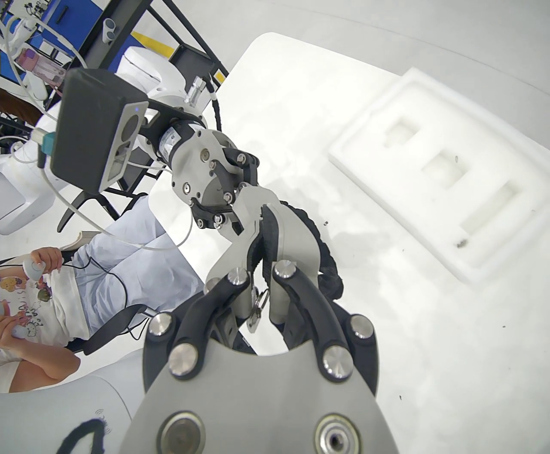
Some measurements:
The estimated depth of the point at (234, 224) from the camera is 18.4 cm.
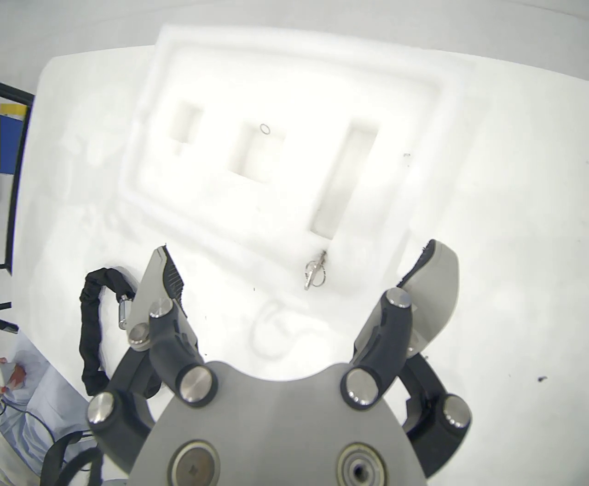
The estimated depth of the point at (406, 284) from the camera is 8.2 cm.
